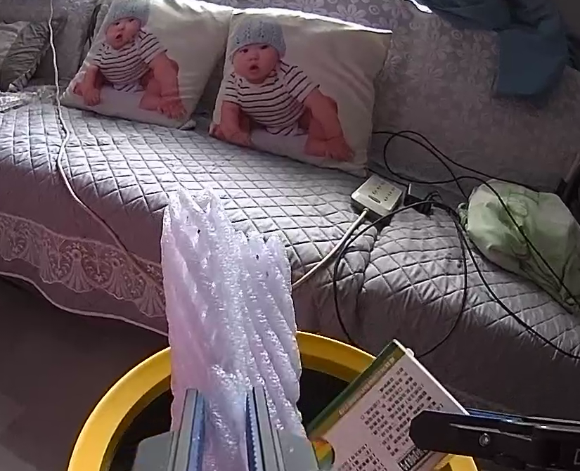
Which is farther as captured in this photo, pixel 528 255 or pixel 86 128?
pixel 86 128

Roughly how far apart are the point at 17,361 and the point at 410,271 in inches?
32.89

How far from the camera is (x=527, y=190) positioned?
0.856m

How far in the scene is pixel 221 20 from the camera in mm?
1030

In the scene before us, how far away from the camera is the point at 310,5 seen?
3.591ft

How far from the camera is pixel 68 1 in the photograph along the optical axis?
1186 mm

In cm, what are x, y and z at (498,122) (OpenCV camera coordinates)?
(55.3, -30.6, 101.7)

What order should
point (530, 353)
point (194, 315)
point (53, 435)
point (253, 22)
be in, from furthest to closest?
1. point (253, 22)
2. point (53, 435)
3. point (530, 353)
4. point (194, 315)

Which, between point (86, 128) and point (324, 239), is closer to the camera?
point (324, 239)

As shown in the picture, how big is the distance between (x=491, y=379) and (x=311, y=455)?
64.5cm

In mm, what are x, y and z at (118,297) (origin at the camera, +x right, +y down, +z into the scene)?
(-306, 107, 726)

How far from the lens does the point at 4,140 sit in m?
0.757

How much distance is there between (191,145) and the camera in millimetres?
927

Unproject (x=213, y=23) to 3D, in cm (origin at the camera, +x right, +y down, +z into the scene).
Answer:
(-17.9, -56.0, 102.4)

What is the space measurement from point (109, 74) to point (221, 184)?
1.713ft

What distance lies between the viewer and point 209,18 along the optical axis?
1.023m

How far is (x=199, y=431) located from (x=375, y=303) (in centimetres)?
55.6

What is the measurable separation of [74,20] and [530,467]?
5.090ft

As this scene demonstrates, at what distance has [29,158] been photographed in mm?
708

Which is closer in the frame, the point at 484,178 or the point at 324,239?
the point at 324,239

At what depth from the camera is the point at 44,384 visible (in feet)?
2.528

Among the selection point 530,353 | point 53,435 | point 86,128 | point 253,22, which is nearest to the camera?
point 530,353

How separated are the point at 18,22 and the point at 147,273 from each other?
1.161 metres
